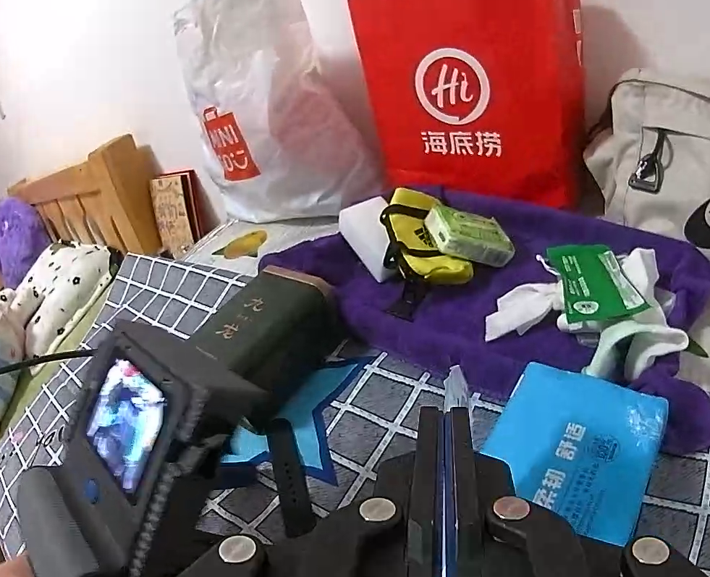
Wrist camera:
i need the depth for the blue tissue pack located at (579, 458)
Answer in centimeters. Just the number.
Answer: 18.1
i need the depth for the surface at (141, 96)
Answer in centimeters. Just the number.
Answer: 88.6
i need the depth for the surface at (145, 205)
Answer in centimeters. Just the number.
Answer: 100.9
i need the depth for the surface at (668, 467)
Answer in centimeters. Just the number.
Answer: 20.6
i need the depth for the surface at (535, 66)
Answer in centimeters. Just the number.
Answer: 36.0
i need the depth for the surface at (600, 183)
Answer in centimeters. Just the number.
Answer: 41.5
